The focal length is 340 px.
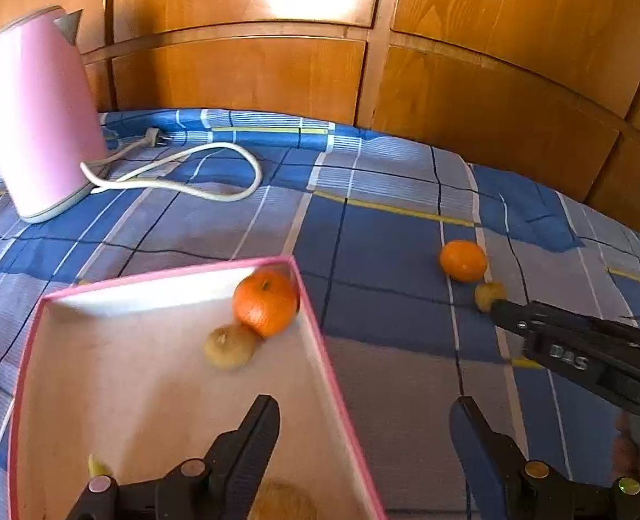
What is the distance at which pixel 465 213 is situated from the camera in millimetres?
325

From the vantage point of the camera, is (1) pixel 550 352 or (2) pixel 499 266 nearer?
(1) pixel 550 352

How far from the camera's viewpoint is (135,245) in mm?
265

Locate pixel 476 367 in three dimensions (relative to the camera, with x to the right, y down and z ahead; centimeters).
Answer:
(10.6, 7.1, 20.2)

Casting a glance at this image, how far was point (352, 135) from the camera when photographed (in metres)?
0.424

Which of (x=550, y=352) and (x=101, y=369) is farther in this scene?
(x=101, y=369)

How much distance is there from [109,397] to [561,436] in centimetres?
29.3

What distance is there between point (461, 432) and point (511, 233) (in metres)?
0.288

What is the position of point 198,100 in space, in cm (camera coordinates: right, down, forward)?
(-17.4, -22.7, 41.5)

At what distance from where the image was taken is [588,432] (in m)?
0.159

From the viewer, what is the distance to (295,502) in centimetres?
11.4

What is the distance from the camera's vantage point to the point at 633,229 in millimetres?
422

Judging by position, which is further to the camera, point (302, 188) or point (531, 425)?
point (302, 188)

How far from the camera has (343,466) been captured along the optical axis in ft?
0.475

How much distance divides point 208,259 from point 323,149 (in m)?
0.244

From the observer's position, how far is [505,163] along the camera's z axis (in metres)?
0.420

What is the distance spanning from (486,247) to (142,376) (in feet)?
1.001

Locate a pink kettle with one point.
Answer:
(37, 115)

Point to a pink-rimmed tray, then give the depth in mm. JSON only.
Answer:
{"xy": [293, 405], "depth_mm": 172}

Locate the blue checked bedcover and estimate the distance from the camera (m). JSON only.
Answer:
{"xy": [394, 236], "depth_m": 0.295}

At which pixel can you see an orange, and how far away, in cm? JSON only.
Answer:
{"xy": [264, 300], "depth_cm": 19.0}

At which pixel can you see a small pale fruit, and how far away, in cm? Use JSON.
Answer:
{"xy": [229, 346], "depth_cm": 17.7}
